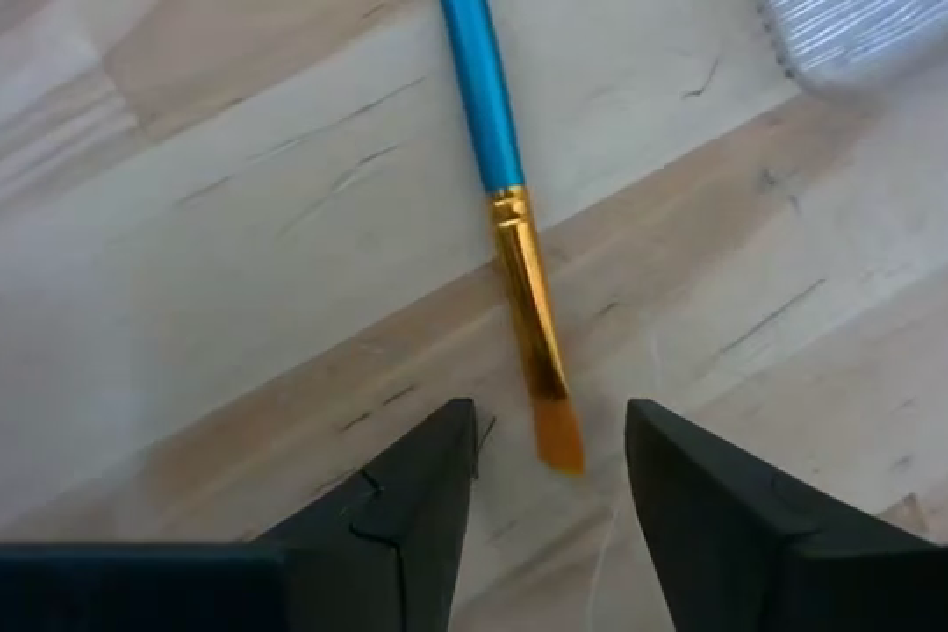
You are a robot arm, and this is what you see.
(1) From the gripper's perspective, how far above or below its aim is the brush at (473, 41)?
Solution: 3 inches up
